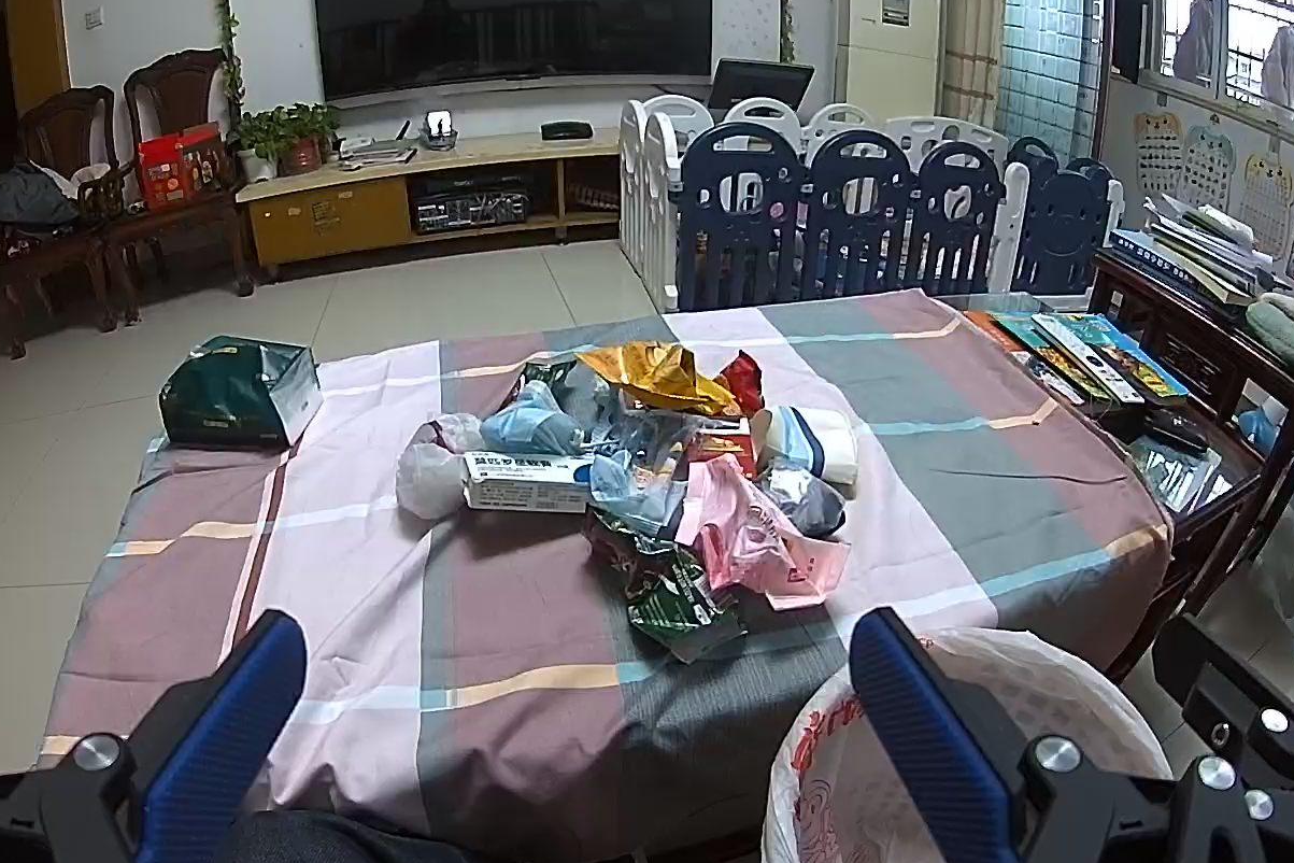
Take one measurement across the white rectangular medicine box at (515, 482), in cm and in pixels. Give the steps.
Actual size ~ 9.3 cm
Opposite edges: (464, 481), (590, 484)
Apparent size = sqrt((590 - 464)**2 + (484 - 481)**2) = 126 px
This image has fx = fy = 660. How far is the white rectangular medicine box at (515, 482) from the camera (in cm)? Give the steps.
Depth = focal length * actual size / apparent size = 660 * 9.3 / 126 = 48.7 cm
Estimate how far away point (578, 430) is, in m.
0.523
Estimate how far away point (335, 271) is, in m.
2.430
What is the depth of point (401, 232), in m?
2.361
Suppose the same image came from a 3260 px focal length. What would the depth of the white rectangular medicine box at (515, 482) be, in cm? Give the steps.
Depth = focal length * actual size / apparent size = 3260 * 9.3 / 126 = 240.6 cm
